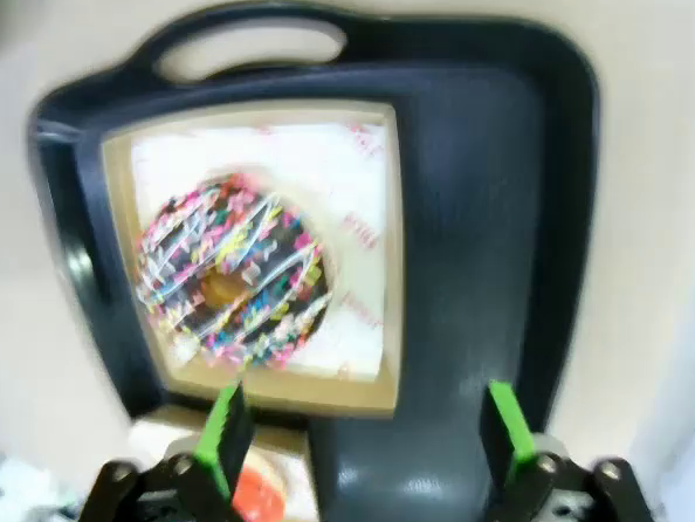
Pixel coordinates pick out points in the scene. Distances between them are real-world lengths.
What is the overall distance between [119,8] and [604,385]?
1.185 ft

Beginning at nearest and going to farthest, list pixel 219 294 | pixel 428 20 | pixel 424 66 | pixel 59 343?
pixel 428 20 → pixel 424 66 → pixel 219 294 → pixel 59 343

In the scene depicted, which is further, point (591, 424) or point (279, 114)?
point (591, 424)

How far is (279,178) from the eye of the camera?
183 millimetres

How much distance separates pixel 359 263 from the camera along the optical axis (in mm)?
191

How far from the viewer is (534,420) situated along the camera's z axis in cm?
21.7

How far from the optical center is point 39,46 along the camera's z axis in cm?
19.8

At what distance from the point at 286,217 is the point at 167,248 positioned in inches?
2.36

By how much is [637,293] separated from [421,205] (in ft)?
0.43

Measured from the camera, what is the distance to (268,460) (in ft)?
0.88

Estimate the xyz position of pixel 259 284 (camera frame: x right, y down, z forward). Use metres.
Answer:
(-0.039, 0.010, 0.186)

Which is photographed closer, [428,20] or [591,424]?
[428,20]

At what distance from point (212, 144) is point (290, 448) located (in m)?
0.19

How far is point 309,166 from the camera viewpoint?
0.18 metres

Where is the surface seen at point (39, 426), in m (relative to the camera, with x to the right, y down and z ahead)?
(-0.396, 0.206, 0.412)

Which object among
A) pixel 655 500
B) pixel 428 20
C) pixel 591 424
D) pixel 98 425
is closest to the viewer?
pixel 428 20

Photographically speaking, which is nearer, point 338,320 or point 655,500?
point 338,320

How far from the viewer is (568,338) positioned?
0.18m

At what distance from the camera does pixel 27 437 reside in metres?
0.44

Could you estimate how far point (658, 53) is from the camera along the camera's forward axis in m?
0.14

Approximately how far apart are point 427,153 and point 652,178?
0.12 m

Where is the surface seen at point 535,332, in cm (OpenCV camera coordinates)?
(9.9, 3.8, 20.8)

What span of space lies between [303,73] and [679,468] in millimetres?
1982
